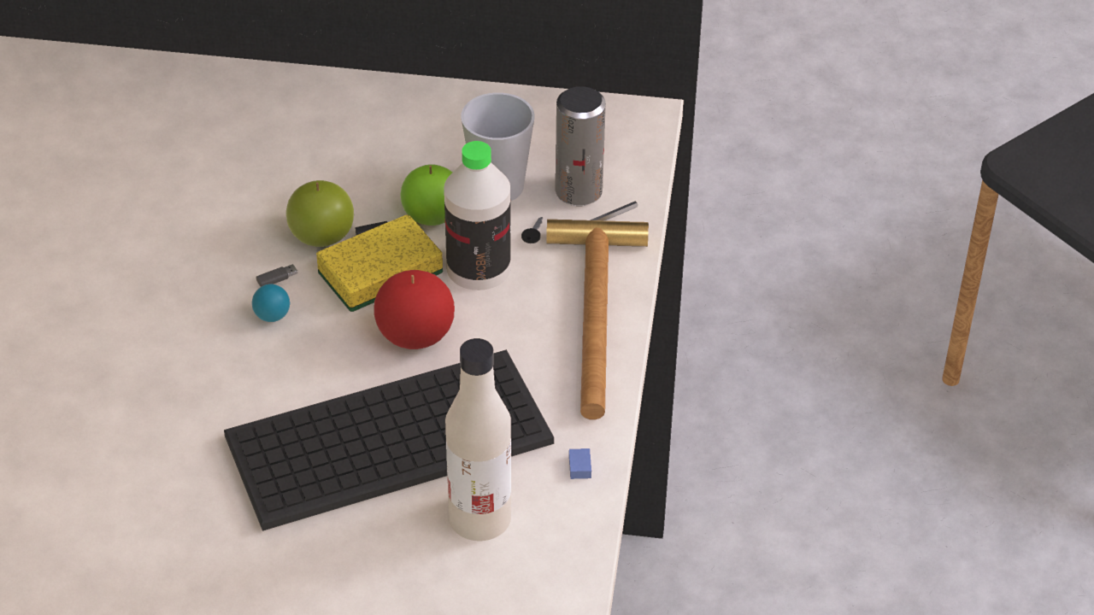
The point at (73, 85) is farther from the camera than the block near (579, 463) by 0.4 m.
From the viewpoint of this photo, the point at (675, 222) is 2.8 m away.
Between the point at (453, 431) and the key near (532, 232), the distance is 0.4 m.
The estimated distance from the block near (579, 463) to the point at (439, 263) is 0.3 m.
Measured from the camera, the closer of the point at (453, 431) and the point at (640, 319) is the point at (453, 431).
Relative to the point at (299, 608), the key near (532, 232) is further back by 0.4 m.
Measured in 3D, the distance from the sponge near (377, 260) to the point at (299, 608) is 0.4 m.
